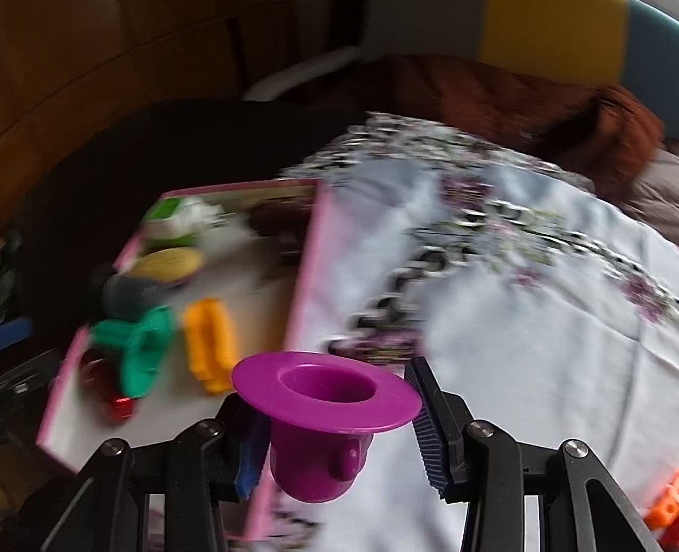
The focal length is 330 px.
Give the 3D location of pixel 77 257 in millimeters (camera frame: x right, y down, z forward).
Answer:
(-336, -24, 331)

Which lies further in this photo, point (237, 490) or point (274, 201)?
point (274, 201)

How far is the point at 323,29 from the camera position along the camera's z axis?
1154mm

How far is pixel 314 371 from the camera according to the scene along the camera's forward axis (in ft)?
0.333

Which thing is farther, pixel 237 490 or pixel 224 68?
pixel 224 68

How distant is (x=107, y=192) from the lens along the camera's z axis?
1.379 ft

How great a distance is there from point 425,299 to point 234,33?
125.2 centimetres

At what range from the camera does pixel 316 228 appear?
264 mm

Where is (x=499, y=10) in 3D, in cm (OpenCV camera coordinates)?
(40.8, -68.2, 57.4)

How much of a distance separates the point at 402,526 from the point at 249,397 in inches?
5.82

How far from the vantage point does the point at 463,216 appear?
1.014 feet

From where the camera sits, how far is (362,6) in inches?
32.20

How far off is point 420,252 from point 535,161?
25.0cm

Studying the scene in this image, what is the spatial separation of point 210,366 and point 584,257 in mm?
344

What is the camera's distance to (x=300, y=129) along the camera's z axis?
45.1 cm

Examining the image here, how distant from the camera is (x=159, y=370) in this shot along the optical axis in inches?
8.72

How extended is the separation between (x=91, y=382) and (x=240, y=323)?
0.132 m

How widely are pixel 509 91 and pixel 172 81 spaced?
999mm

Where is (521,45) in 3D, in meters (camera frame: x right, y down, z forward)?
(0.459, -0.586, 0.600)

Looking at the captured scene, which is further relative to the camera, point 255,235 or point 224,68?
point 224,68

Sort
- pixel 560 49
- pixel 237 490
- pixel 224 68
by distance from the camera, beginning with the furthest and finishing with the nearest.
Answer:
1. pixel 224 68
2. pixel 560 49
3. pixel 237 490

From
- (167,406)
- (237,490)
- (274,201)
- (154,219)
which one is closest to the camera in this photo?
(237,490)

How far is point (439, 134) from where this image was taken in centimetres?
39.4
